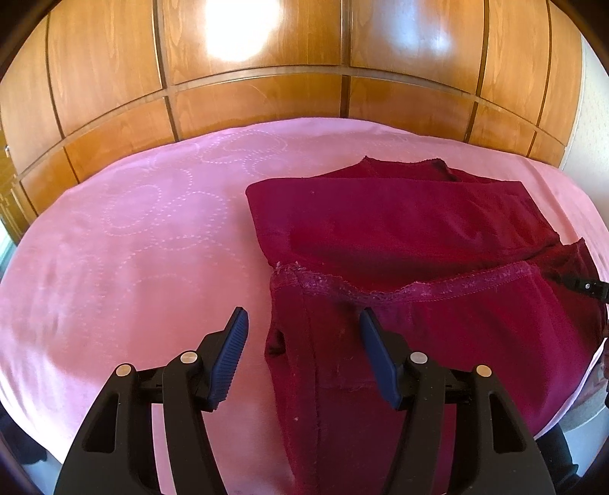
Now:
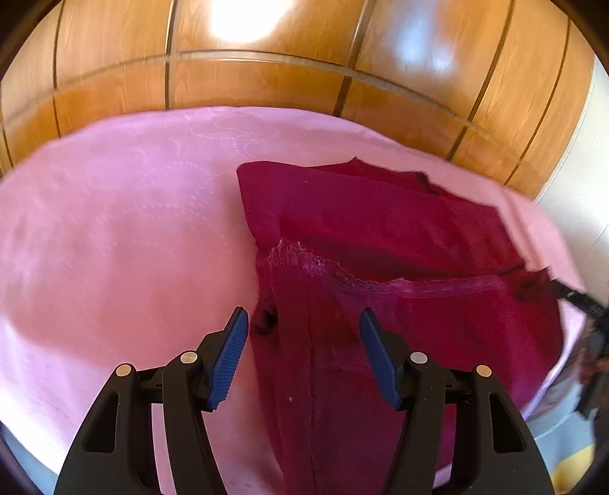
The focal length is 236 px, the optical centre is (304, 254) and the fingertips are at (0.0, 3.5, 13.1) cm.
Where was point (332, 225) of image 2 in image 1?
[343, 235]
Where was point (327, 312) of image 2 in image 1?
[330, 330]
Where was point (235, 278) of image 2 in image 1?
[251, 300]
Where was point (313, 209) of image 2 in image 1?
[320, 220]
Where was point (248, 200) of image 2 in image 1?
[257, 222]
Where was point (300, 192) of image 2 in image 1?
[307, 205]
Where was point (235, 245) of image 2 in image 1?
[251, 267]
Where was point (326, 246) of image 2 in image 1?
[337, 258]
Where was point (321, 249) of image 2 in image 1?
[331, 261]
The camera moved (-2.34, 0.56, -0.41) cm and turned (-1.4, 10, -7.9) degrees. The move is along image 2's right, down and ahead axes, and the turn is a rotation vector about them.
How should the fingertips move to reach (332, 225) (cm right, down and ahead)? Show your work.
In image 1: (343, 235)
Lens distortion: small
With the camera's turn undone = (343, 235) rotated by (1.4, -10, 7.9) degrees = (304, 232)
Shift in x = 304 - 332 = -28 px
Pixels from centre = 304 - 304 = 0 px
Depth = (focal length * move right - pixels from centre * move ahead) / shift = (236 * (-2.34) - 0 * (-0.41)) / (-28) = (-552.24 - 0) / (-28) = -552.24 / (-28) = 19.7 cm
Right of the camera = (x - centre x) * depth / focal length = (332 - 304) * 19.7 / 236 = 2.3 cm
Down from the camera = (y - centre y) * depth / focal length = (225 - 254) * 19.7 / 236 = -2.4 cm
Offset = (right, down, depth) - fingertips = (2.3, -2.4, 19.7) - (0.0, 3.5, 13.1) = (2.3, -5.9, 6.6) cm
Between the fingers? no
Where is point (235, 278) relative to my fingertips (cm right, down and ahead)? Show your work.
In image 1: (251, 300)
Lens distortion: small
With the camera's turn undone = (251, 300) rotated by (1.4, -10, 7.9) degrees = (200, 286)
Shift in x = 200 - 235 = -35 px
Pixels from centre = 200 - 304 = -104 px
Depth = (focal length * move right - pixels from centre * move ahead) / shift = (236 * (-2.34) - (-104) * (-0.41)) / (-35) = (-552.24 - 42.64) / (-35) = -594.88 / (-35) = 17.0 cm
Right of the camera: about -5.2 cm
Down from the camera: about 1.8 cm
Offset = (right, down, depth) - fingertips = (-5.2, 1.8, 17.0) - (0.0, 3.5, 13.1) = (-5.2, -1.7, 3.9) cm
Between the fingers? no
